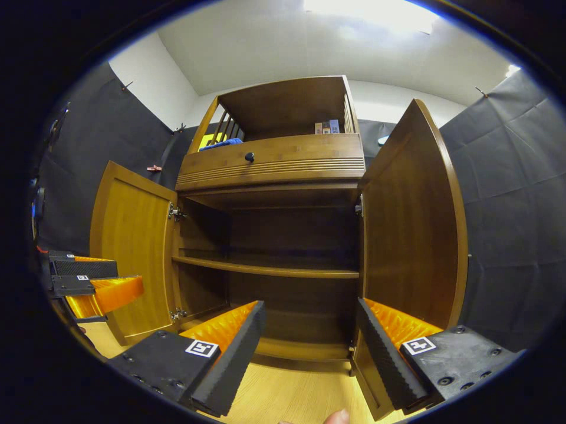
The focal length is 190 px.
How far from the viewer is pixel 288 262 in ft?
2.243

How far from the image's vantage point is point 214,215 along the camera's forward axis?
0.693 meters

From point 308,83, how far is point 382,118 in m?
1.355

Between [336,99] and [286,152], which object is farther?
[336,99]

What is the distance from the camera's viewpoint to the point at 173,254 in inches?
19.44

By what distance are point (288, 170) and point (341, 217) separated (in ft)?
1.124

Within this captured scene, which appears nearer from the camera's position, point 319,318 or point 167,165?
point 319,318

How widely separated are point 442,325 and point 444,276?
0.160 ft

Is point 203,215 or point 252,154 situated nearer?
point 252,154

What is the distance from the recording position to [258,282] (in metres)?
0.733

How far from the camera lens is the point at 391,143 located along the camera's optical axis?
20.3 centimetres

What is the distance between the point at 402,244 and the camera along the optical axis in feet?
0.629

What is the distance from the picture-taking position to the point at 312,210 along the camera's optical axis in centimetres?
71.6

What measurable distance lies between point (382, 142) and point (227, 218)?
1.070 meters

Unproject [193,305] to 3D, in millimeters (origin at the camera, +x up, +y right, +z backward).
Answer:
(-361, -326, -531)

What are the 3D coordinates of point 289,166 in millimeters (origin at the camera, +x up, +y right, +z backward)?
(126, 13, -456)

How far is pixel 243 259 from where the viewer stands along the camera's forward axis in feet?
2.393

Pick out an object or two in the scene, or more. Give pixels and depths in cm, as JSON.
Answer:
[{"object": "wooden shoe cabinet", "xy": [277, 164], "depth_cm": 46.8}, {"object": "dark round knob", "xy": [250, 156], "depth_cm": 47.5}]
